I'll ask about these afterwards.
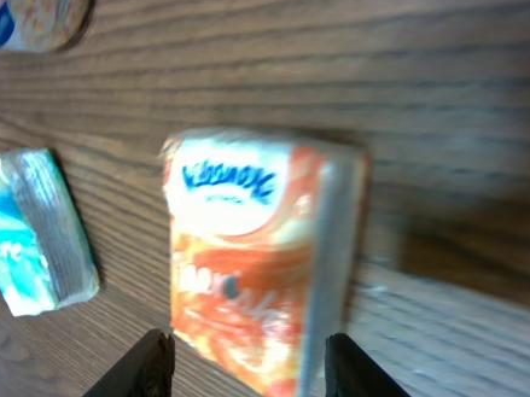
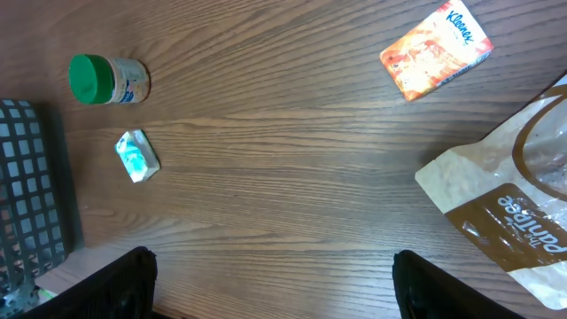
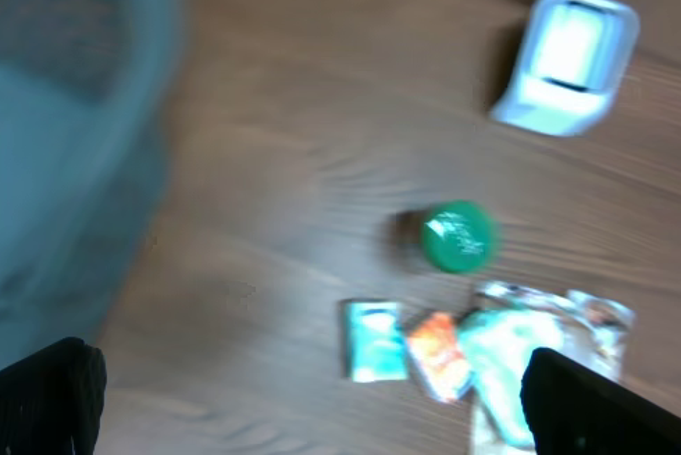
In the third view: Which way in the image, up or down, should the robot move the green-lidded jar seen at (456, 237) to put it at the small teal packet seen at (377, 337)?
down
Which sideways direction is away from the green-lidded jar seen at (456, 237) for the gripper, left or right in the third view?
left
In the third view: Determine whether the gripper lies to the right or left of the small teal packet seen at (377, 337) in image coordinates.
left
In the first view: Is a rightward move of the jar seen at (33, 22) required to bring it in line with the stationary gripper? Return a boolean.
True
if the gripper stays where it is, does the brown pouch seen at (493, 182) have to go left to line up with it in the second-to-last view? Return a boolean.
True
